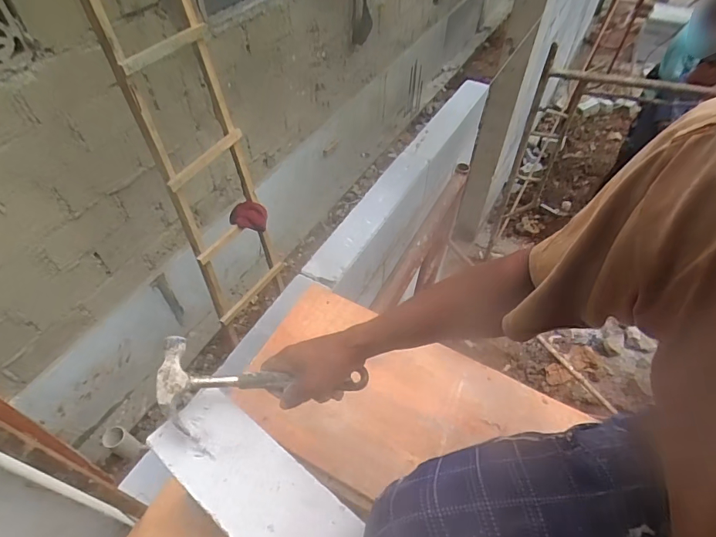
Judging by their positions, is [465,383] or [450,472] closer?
[450,472]

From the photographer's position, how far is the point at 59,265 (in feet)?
7.662

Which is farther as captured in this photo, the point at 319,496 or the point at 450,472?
the point at 319,496

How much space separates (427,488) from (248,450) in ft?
0.797

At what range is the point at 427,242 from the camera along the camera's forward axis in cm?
117.0

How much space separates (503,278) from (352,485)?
1.423 ft

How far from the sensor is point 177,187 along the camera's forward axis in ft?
6.621

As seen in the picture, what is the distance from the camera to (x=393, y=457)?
0.701 meters

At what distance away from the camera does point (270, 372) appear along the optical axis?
0.537 meters

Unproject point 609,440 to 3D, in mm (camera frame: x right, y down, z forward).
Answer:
(238, 163, 407)

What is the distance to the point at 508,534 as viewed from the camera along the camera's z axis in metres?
0.331

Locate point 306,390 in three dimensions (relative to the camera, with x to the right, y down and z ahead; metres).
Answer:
(-0.063, 0.150, 0.525)

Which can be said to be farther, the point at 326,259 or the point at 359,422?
the point at 326,259

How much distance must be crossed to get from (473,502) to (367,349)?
8.30 inches

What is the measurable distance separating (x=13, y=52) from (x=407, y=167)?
1856 mm

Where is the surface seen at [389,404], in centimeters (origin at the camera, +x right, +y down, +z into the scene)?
(5.5, 24.0, 75.6)

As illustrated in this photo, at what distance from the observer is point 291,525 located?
45.8 centimetres

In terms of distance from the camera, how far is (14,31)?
1.898 m

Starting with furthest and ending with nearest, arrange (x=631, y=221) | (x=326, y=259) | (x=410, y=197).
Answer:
(x=410, y=197) > (x=326, y=259) > (x=631, y=221)

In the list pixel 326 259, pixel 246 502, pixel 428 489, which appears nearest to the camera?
pixel 428 489

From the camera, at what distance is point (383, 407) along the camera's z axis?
2.457ft

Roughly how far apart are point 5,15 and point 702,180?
258.8 cm

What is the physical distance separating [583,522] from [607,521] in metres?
0.022
